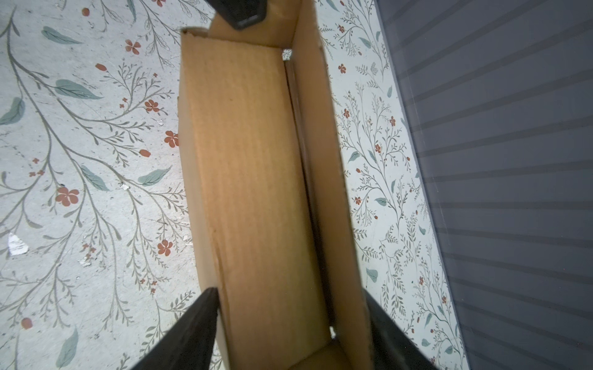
Looking at this frame, should the TCP go left to align with the box seen at column 250, row 160? Return a boolean.
true

What's the vertical misalignment between the gripper heading and the box seen at column 250, row 160, seen in the wrist cam? Round it.
0.05 m up

Is the box seen at column 250, row 160 beyond where the jaws end up after a 0.01 m advance along their pointing direction? Return a boolean.
true

